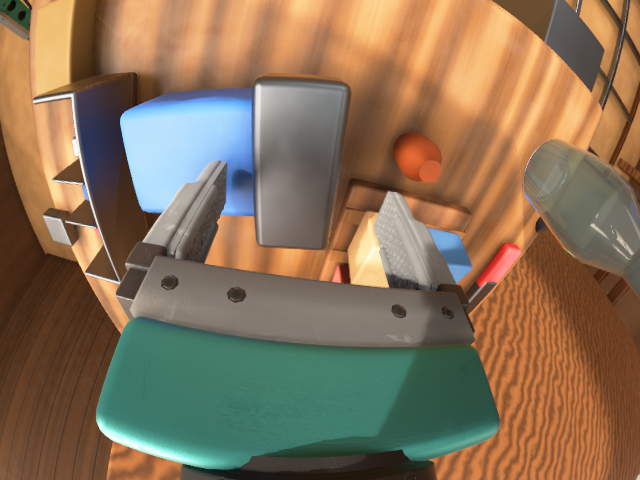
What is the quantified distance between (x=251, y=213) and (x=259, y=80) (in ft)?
0.288

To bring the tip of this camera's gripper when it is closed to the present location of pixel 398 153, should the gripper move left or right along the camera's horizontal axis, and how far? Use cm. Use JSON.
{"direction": "right", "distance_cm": 7.0}

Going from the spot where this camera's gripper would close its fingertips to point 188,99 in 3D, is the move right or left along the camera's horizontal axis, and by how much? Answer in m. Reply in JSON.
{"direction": "left", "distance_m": 0.073}

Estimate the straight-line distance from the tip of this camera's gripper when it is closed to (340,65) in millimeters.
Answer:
110

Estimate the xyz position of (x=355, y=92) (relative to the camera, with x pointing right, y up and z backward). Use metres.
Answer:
(0.028, 0.116, -0.181)

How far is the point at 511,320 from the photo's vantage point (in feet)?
1.644

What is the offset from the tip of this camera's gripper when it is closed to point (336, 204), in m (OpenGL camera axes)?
(0.024, 0.008, -0.098)

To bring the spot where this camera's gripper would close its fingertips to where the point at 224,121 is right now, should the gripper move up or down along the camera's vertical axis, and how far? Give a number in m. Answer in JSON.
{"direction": "up", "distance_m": 0.039}

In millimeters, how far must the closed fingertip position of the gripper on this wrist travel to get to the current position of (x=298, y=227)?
22

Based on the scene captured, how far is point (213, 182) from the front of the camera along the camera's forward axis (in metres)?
0.115

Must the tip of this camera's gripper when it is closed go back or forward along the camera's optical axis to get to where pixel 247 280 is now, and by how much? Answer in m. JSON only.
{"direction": "back", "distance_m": 0.087}

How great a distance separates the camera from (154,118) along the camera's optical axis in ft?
0.396

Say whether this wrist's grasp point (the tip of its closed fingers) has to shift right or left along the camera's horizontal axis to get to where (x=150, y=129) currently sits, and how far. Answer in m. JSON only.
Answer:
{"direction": "left", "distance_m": 0.094}

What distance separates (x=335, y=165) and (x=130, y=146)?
0.434ft

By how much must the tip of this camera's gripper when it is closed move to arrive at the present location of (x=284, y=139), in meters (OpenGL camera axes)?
(-0.010, 0.025, 0.026)

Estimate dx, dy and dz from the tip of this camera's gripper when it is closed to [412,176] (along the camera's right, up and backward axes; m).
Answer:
(0.080, 0.023, -0.037)

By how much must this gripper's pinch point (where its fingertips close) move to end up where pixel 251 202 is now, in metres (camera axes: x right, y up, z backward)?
(-0.036, -0.002, -0.012)

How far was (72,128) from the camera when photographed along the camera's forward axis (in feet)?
0.545

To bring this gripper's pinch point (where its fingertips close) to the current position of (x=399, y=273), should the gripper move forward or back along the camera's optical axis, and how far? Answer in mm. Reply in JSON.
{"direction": "back", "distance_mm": 29}
